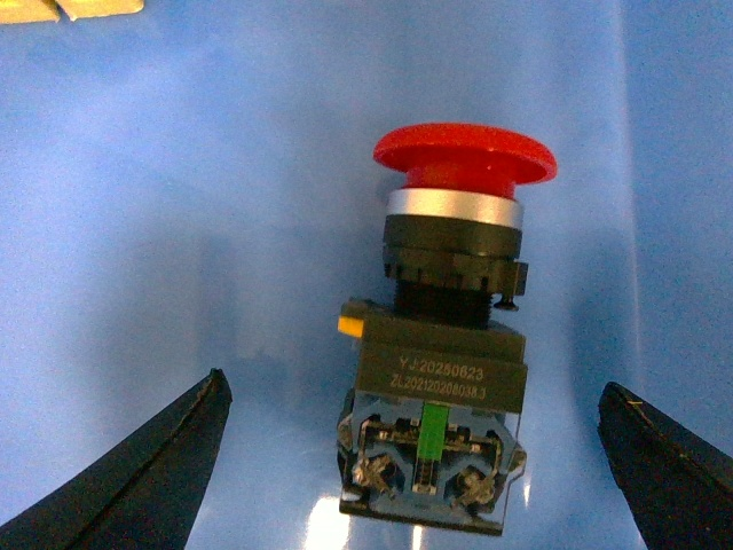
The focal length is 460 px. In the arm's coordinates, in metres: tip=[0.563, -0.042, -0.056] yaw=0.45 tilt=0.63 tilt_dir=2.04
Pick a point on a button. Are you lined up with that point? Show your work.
Button: pixel (441, 345)
Where the gripper would land if lowered straight down: (406, 377)
Gap right in the picture ~ 0.005 m
Gap up in the picture ~ 0.008 m
Picture right, in the arm's axes = (cos(yaw), sin(yaw)) = (cos(0.45), sin(0.45)) = (0.900, 0.435)
Picture up, in the arm's axes = (-sin(yaw), cos(yaw)) = (-0.435, 0.900)
Move = gap right * picture right + gap up * picture up = 0.005 * (0.900, 0.435) + 0.008 * (-0.435, 0.900) = (0.001, 0.009) m
Goal = tip + move = (0.563, -0.042) + (0.001, 0.009) = (0.564, -0.033) m
Distance to move = sqrt(0.001**2 + 0.009**2) = 0.009 m
Lined up (within 0.02 m)? 0.009 < 0.02, so yes
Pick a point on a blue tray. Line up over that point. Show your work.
Blue tray: pixel (173, 229)
Where the gripper would land if lowered straight down: (406, 377)
Gap right in the picture ~ -0.061 m
Gap up in the picture ~ 0.036 m
Picture right, in the arm's axes = (cos(yaw), sin(yaw)) = (cos(0.45), sin(0.45)) = (0.900, 0.435)
Picture up, in the arm's axes = (-sin(yaw), cos(yaw)) = (-0.435, 0.900)
Move = gap right * picture right + gap up * picture up = -0.061 * (0.900, 0.435) + 0.036 * (-0.435, 0.900) = (-0.071, 0.006) m
Goal = tip + move = (0.563, -0.042) + (-0.071, 0.006) = (0.492, -0.036) m
Distance to move = sqrt((-0.071)**2 + 0.006**2) = 0.071 m
Lined up before moving (within 0.02 m)? 0.071 >= 0.02, so no
